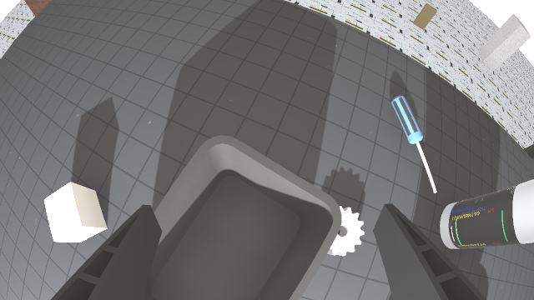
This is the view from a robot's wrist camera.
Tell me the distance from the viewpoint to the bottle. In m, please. 0.135 m
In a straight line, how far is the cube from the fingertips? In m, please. 0.173 m
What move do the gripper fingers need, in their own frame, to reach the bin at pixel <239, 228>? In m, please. left 0.024 m; down 0.088 m; forward 0.071 m
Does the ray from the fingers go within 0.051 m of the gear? no
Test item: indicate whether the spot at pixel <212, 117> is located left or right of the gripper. left
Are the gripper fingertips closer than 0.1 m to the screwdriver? no
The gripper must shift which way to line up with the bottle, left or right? right
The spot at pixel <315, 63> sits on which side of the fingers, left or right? right
